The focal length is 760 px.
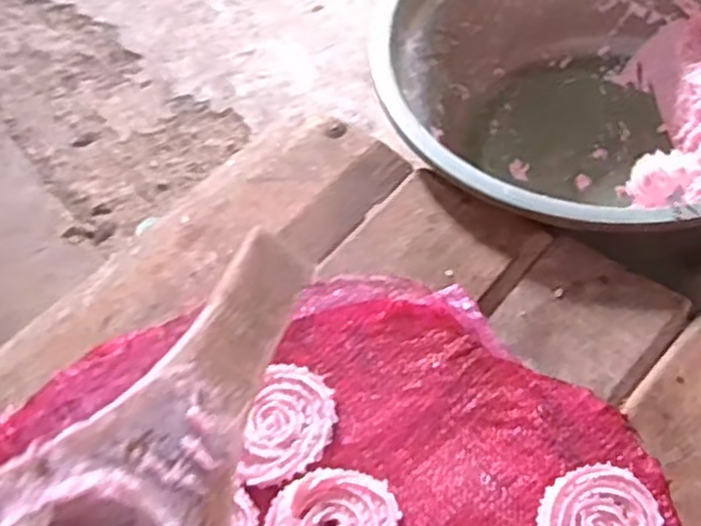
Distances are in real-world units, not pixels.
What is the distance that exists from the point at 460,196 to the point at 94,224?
71.2 cm

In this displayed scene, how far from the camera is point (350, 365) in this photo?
1.715ft

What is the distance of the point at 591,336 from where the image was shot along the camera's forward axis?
51.7 centimetres

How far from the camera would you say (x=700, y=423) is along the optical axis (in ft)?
1.489

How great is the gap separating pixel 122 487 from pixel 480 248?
1.266 feet

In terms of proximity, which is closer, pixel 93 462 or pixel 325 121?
pixel 93 462

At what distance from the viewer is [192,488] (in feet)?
0.798

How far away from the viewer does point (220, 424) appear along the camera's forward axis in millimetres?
262

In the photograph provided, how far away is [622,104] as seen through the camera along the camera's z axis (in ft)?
2.666

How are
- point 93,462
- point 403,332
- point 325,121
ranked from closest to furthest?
point 93,462 < point 403,332 < point 325,121

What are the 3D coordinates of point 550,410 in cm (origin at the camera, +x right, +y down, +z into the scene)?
(12.9, 9.6, 47.6)

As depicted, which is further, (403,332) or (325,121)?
(325,121)

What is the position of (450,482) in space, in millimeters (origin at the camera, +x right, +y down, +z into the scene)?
(63, 137, 468)

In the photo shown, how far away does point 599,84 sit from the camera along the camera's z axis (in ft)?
2.735

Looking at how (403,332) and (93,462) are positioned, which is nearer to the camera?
(93,462)

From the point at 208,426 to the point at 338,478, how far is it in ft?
0.779

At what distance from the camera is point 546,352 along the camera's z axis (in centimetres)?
51.8

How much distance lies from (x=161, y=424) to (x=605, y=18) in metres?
0.752

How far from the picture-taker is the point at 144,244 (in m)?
0.661

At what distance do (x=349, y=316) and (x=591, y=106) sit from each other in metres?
0.443

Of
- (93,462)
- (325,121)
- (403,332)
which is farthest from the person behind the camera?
(325,121)

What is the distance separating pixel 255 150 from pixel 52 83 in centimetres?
83.1

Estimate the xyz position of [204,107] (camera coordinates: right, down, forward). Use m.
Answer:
(-0.202, -0.230, 1.261)
